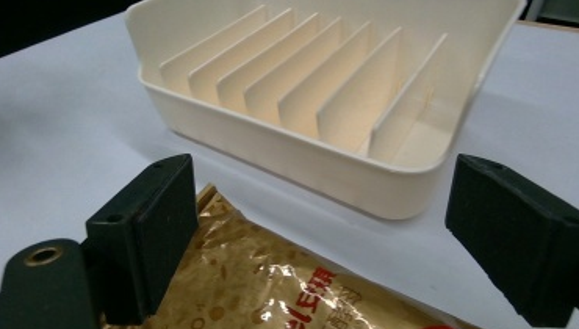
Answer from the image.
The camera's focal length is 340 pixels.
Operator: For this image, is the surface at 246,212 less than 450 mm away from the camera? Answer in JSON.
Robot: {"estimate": true}
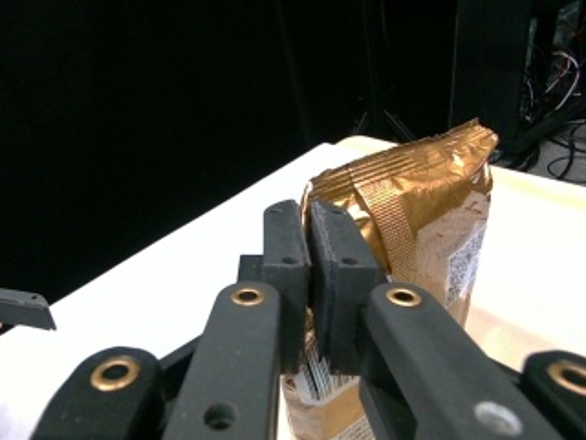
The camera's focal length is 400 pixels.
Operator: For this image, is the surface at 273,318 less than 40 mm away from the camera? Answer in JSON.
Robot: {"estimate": false}
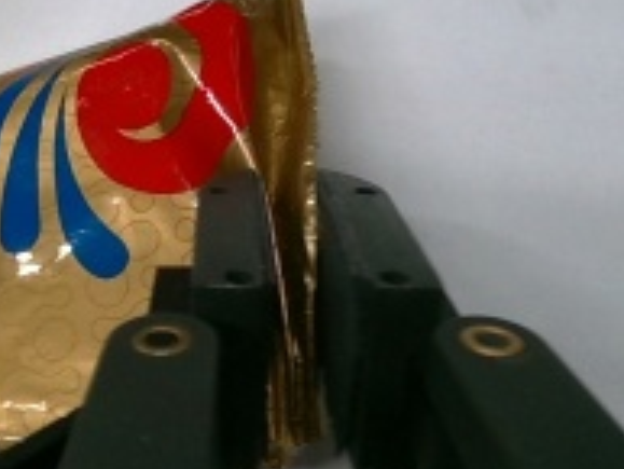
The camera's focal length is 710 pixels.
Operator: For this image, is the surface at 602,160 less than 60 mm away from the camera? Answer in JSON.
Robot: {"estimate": false}
